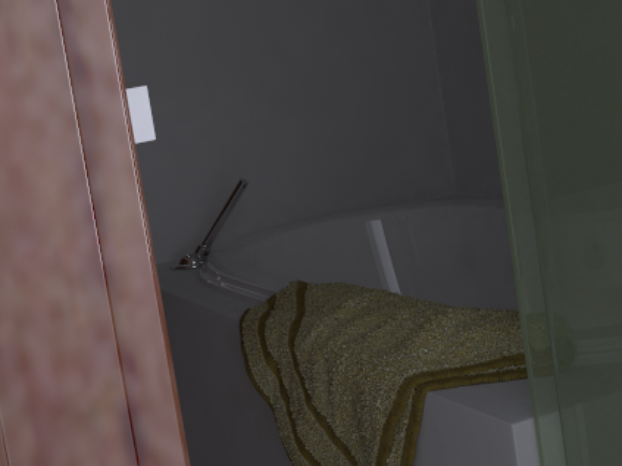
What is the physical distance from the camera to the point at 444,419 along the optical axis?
6.50 ft

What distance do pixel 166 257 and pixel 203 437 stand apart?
0.60m

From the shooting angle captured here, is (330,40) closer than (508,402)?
No

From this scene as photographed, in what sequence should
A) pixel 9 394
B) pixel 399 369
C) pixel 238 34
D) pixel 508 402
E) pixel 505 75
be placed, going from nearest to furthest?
pixel 9 394 < pixel 505 75 < pixel 508 402 < pixel 399 369 < pixel 238 34

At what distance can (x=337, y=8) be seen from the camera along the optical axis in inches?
142

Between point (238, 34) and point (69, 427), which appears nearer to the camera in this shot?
point (69, 427)

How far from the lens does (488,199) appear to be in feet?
12.0

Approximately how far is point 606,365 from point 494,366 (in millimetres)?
347

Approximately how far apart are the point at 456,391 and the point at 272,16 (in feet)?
5.80

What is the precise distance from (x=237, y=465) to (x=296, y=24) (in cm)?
129

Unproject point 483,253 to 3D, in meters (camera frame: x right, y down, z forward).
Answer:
(0.44, 0.05, 3.37)

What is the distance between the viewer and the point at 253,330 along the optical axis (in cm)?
255

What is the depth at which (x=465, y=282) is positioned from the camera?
3425 millimetres

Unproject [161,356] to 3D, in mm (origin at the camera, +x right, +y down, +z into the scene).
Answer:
(-67, 55, 586)

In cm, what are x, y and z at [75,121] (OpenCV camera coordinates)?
(-10, -5, 55)

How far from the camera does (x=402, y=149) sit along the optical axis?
3737 mm

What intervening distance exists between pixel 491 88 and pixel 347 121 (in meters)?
1.93

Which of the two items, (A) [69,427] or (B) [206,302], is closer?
(A) [69,427]

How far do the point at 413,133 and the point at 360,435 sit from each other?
1.68 meters

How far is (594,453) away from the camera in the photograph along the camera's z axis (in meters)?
1.76

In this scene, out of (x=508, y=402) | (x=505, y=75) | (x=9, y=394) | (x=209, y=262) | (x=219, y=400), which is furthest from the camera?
(x=209, y=262)

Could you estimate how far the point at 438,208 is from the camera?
3458 mm

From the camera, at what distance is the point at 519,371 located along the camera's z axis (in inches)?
79.2
